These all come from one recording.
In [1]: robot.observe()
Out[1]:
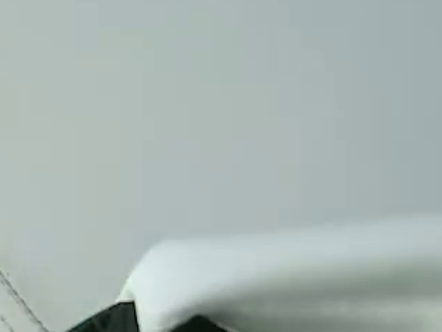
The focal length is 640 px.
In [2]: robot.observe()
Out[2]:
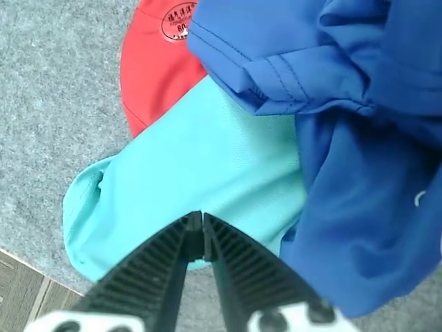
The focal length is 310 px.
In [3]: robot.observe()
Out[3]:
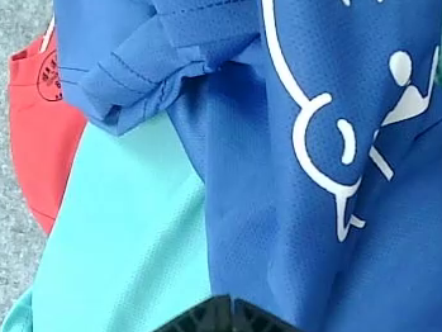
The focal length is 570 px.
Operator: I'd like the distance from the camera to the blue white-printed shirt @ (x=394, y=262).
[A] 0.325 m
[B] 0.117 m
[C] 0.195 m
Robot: C
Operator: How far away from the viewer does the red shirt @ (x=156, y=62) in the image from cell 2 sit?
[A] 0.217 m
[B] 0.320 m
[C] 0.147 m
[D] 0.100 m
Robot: A
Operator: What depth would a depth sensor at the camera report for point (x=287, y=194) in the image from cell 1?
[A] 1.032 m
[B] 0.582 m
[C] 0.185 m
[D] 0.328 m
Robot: B
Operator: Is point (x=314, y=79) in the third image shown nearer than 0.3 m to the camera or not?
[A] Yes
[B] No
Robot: A
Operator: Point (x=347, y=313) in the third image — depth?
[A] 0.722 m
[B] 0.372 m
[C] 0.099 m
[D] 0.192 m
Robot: D
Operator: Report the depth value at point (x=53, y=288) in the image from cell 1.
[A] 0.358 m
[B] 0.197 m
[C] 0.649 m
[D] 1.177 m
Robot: C
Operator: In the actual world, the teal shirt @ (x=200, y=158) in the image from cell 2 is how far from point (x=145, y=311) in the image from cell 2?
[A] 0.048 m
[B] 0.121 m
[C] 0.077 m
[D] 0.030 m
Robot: B
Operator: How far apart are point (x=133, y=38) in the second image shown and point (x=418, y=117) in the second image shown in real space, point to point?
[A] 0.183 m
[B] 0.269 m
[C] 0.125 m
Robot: A
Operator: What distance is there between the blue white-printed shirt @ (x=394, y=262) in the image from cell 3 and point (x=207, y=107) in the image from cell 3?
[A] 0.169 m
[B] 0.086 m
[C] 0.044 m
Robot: B
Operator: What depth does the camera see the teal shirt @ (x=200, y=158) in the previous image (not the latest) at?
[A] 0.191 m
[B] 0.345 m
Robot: A
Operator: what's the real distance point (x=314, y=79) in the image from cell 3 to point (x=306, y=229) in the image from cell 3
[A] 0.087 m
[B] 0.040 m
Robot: B
